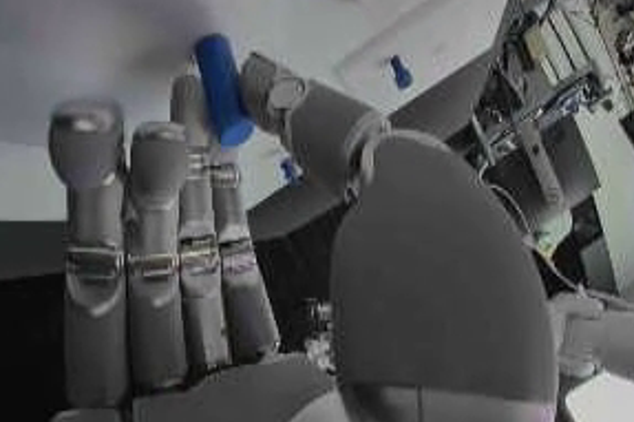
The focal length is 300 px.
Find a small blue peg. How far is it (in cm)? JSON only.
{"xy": [219, 85], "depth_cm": 11.7}
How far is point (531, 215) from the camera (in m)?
1.027
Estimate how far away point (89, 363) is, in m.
0.065
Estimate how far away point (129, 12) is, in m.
0.106
